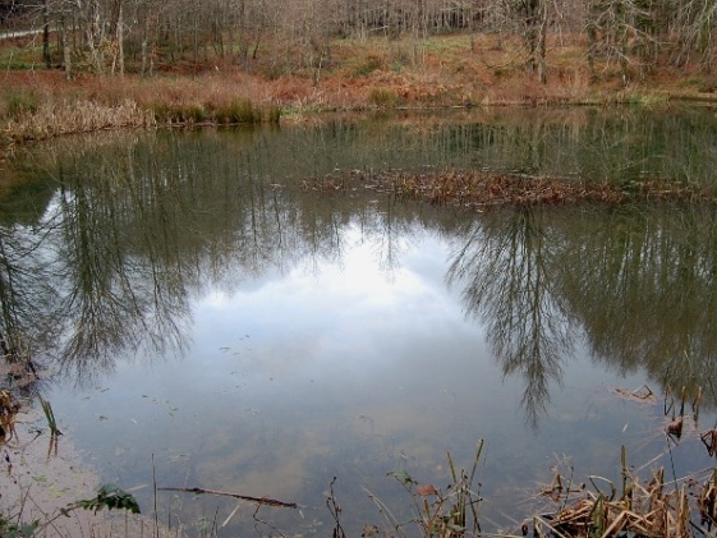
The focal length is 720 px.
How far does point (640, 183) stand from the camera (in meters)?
12.8

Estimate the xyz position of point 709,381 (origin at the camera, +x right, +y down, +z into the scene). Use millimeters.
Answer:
(2870, 919, 5763)

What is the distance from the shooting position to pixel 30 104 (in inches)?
768

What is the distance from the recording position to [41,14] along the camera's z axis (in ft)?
108

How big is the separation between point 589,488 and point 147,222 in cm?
879

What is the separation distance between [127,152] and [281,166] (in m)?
4.68

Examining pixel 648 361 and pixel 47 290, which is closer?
pixel 648 361

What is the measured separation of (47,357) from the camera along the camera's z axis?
6.79m

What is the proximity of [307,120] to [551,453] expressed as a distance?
20638 mm

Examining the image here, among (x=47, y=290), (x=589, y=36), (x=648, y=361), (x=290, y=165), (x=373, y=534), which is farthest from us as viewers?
(x=589, y=36)

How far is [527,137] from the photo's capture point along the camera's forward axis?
63.9 ft

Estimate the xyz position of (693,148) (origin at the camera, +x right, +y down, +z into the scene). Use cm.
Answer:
(803, -288, 1688)

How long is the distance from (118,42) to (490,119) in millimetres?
15385

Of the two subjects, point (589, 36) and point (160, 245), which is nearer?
point (160, 245)

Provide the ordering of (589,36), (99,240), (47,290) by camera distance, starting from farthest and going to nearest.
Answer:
(589,36)
(99,240)
(47,290)

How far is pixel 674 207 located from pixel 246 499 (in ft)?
30.7

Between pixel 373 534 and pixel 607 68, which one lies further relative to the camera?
pixel 607 68

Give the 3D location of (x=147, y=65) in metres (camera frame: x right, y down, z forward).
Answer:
(-9.61, -9.30, 33.63)

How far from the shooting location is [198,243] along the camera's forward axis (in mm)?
10336

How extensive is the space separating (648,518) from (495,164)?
39.8 feet

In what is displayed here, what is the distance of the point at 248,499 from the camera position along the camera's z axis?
443 centimetres

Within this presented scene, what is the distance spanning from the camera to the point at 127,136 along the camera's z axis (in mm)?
20999

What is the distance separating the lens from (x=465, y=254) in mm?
9641
